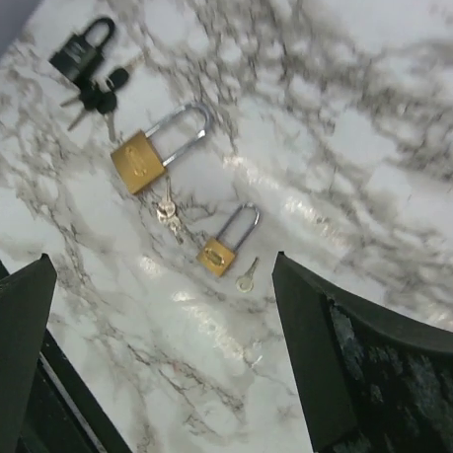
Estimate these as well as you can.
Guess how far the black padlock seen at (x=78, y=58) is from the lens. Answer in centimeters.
45.2 centimeters
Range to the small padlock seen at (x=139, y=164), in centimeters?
40.5 centimeters
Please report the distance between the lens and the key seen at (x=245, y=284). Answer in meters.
0.357 meters
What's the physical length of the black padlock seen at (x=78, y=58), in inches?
3.4 inches
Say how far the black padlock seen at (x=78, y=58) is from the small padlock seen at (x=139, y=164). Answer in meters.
0.158 meters
